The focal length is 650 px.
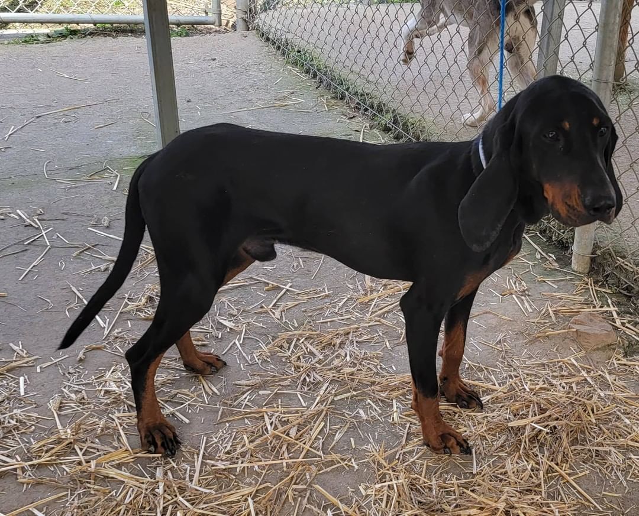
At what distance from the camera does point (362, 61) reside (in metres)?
7.49

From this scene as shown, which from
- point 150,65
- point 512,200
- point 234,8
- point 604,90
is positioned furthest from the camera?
point 234,8

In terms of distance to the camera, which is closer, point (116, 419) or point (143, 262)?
point (116, 419)

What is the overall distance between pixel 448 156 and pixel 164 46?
2.98m

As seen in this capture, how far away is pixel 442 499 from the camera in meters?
2.27

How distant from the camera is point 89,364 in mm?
2928

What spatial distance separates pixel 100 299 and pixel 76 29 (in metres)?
7.44

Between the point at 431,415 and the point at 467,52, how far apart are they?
6.61 metres

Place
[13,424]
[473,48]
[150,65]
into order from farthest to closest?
1. [473,48]
2. [150,65]
3. [13,424]

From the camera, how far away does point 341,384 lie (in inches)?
113

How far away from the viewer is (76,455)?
2.43 m

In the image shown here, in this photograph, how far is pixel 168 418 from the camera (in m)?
2.65

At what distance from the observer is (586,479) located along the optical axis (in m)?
2.36

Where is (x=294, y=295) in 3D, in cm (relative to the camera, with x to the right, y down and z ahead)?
(-14, 21, 356)

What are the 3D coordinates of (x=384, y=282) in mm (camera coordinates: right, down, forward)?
(367, 137, 3666)

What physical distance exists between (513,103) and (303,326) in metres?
1.61

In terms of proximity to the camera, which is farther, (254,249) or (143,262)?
(143,262)

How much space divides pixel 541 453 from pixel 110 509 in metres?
1.59

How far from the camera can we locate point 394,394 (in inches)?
110

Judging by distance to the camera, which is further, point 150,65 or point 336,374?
point 150,65

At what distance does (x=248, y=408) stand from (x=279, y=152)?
1.08m

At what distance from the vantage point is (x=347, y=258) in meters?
2.52

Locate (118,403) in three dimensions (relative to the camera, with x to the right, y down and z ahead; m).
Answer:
(-0.84, 0.61, 2.70)
